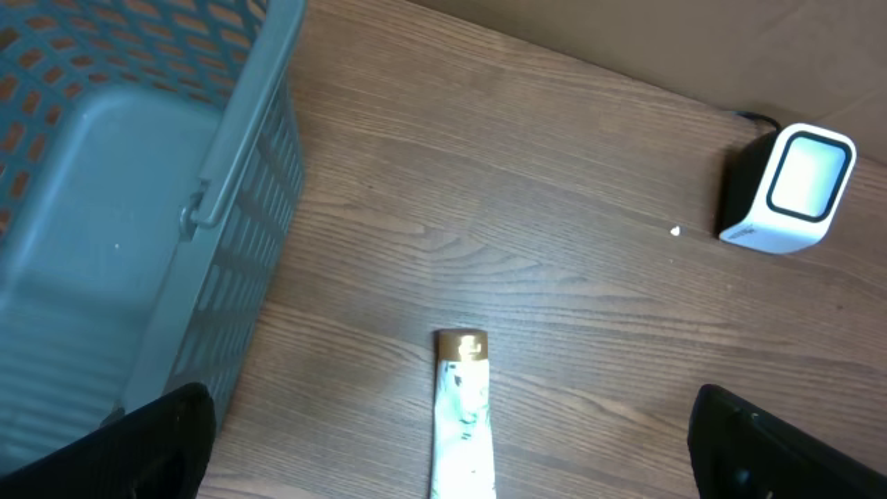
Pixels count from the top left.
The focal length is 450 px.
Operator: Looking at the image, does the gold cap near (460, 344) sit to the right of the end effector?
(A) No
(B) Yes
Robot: B
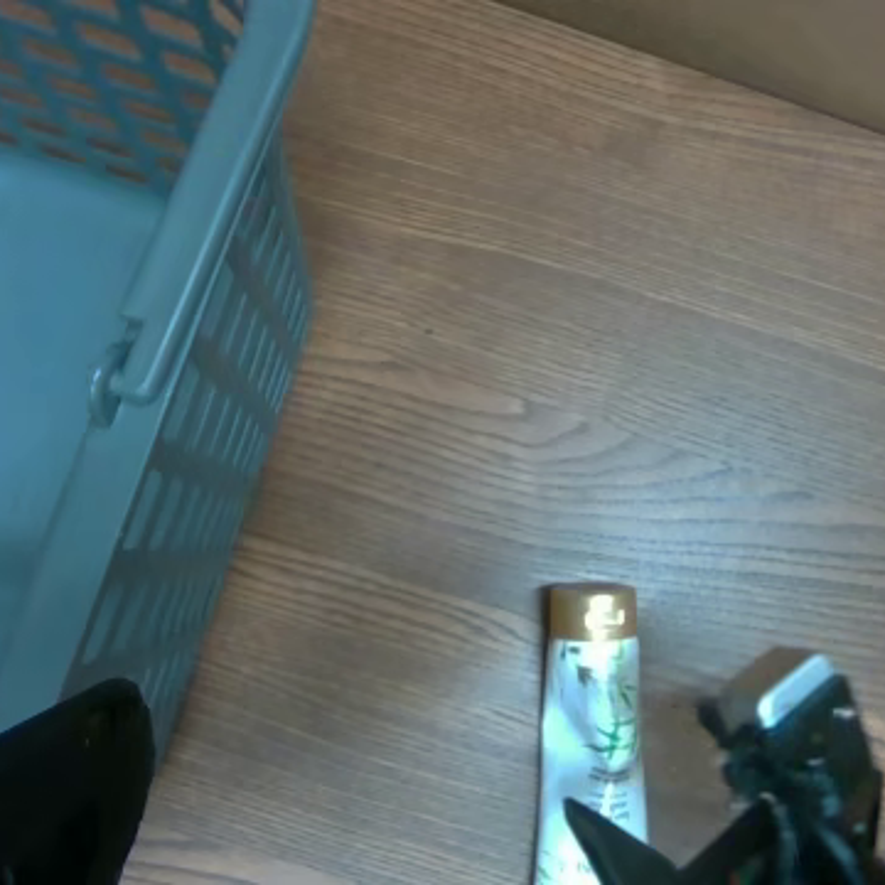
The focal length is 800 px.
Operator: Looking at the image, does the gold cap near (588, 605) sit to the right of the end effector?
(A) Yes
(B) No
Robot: A
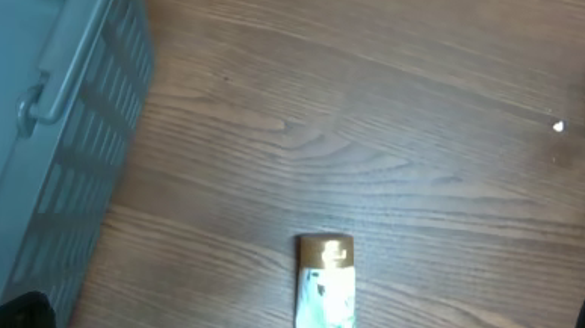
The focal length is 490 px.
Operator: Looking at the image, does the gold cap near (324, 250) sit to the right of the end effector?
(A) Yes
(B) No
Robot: A
